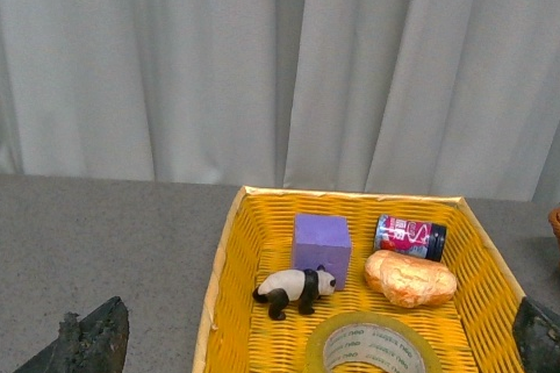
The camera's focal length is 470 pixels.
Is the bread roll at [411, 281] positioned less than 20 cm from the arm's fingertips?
No
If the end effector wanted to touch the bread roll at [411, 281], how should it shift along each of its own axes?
12.9 cm to the right / 21.3 cm down / 29.7 cm forward
